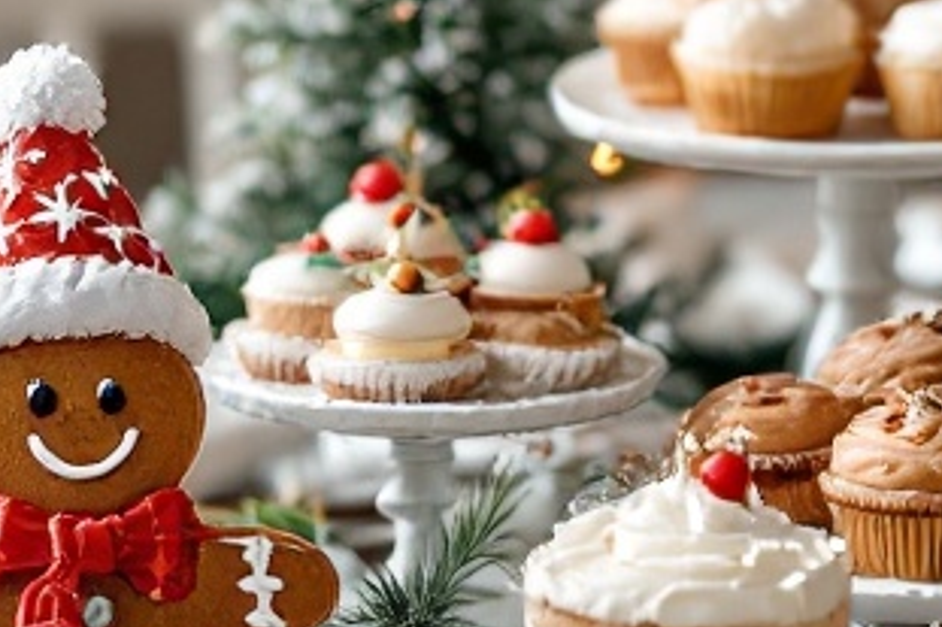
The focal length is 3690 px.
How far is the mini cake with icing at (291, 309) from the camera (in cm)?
146.2
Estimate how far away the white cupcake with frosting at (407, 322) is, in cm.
140.8
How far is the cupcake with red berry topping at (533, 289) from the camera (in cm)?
145.3
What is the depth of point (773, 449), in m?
1.37
